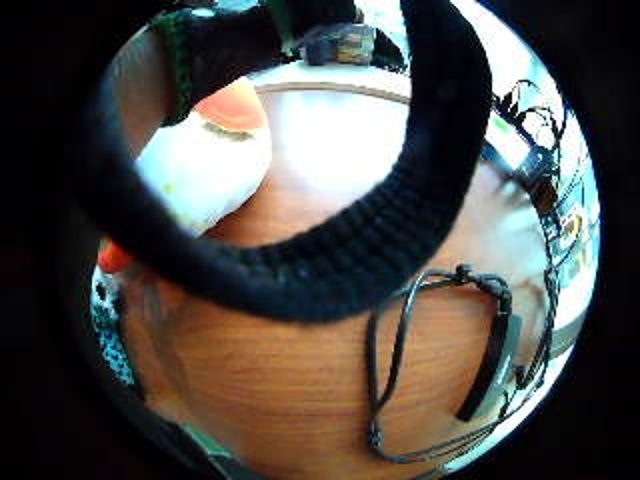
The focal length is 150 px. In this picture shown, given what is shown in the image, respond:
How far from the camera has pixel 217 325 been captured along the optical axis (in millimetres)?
67

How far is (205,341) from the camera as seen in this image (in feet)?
0.197
